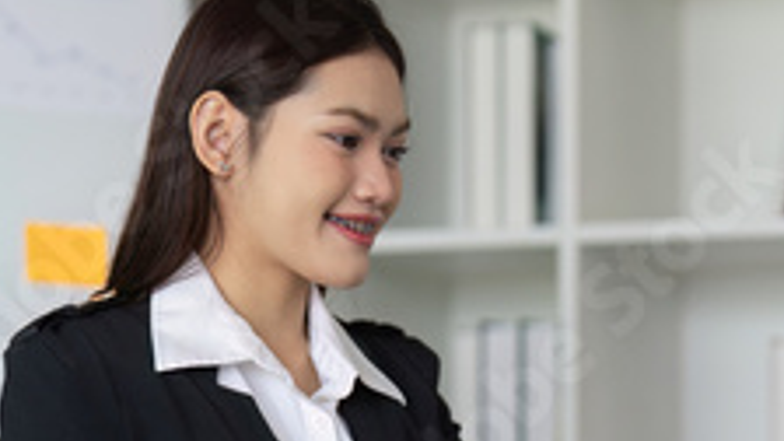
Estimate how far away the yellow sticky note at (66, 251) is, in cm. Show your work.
Endpoints: (24, 253), (108, 253)
Physical span ≈ 11.4 cm
Span in the image = 108 - 24 = 84 px
Focal length ≈ 2240 px
Distance from the camera = focal length · physical span / span in the image = 2240 · 11.4 / 84 = 304.0 cm
